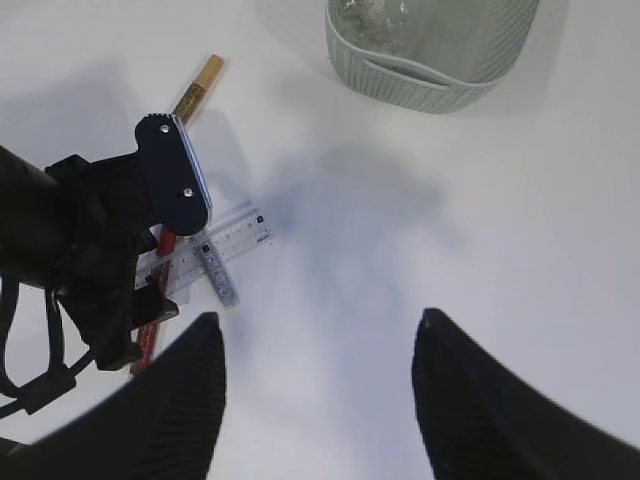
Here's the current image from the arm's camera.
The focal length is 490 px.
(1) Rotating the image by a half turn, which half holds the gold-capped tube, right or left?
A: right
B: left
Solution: A
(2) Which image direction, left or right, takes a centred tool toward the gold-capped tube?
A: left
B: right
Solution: A
